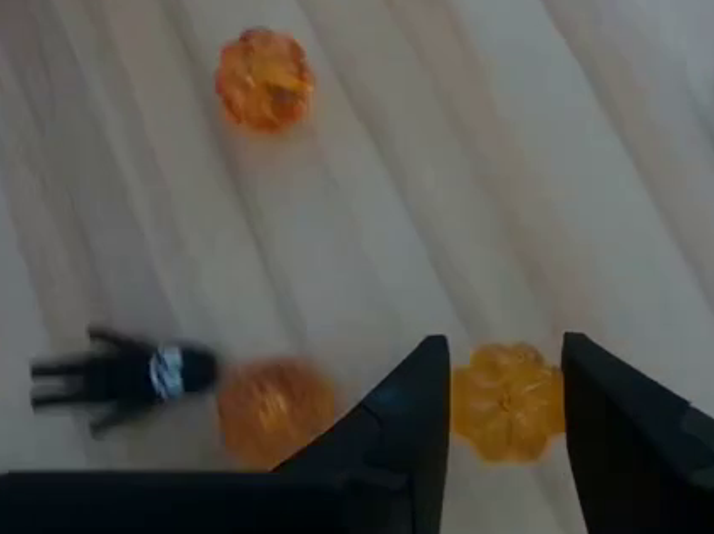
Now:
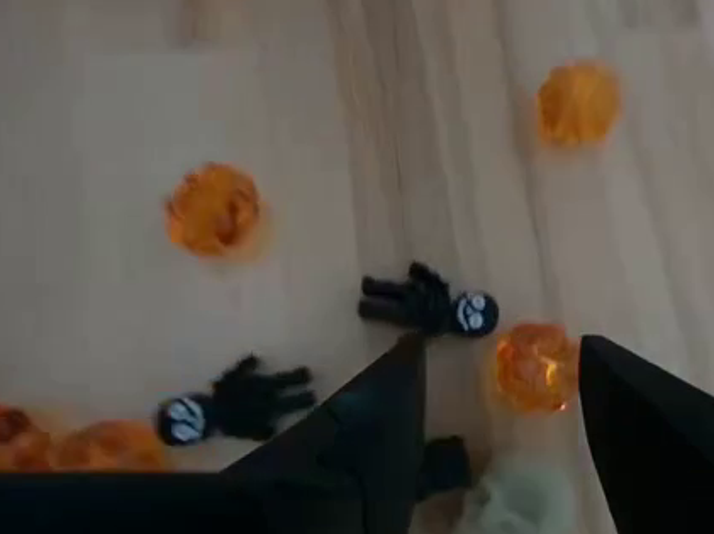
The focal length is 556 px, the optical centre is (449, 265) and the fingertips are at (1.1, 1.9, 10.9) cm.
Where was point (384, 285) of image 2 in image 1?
[56, 364]
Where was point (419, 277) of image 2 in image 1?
[106, 341]
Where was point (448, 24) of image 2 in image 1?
[105, 25]
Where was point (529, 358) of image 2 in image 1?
[254, 404]
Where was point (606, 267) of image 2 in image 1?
[349, 262]
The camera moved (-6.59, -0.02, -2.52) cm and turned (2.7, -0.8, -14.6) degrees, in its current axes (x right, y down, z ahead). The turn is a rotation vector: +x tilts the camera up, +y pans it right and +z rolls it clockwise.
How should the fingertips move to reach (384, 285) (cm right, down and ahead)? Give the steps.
In image 1: (56, 364)
Lens distortion: small
With the camera's turn undone = (56, 364) rotated by (-2.7, 0.8, 14.6) degrees = (50, 289)
Disparity in x = 50 − 384 = -334 px
Pixels from centre = 50 − 449 = -399 px
Depth = (focal length × move right − pixels from centre × move ahead) / disparity = (556 × (-6.59) − (-399) × (-2.52)) / (-334) = (-3664.04 − 1005.48) / (-334) = -4669.52 / (-334) = 14.0 cm
Right of the camera = (x − centre x) × depth / focal length = (384 − 449) × 14.0 / 556 = -1.6 cm
Down from the camera = (y − centre y) × depth / focal length = (285 − 265) × 14.0 / 556 = 0.5 cm
From the fingertips = (right, down, depth) − fingertips = (-1.6, 0.5, 14.0) − (1.1, 1.9, 10.9) = (-2.7, -1.4, 3.1) cm
Between the fingers? no
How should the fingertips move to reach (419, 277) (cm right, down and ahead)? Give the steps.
In image 1: (106, 341)
Lens distortion: small
With the camera's turn undone = (106, 341) rotated by (-2.7, 0.8, 14.6) degrees = (104, 279)
Disparity in x = 104 − 419 = -315 px
Pixels from centre = 104 − 449 = -345 px
Depth = (focal length × move right − pixels from centre × move ahead) / disparity = (556 × (-6.59) − (-345) × (-2.52)) / (-315) = (-3664.04 − 869.4) / (-315) = -4533.44 / (-315) = 14.4 cm
Right of the camera = (x − centre x) × depth / focal length = (419 − 449) × 14.4 / 556 = -0.8 cm
Down from the camera = (y − centre y) × depth / focal length = (277 − 265) × 14.4 / 556 = 0.3 cm
From the fingertips = (right, down, depth) − fingertips = (-0.8, 0.3, 14.4) − (1.1, 1.9, 10.9) = (-1.9, -1.6, 3.5) cm
Between the fingers? no
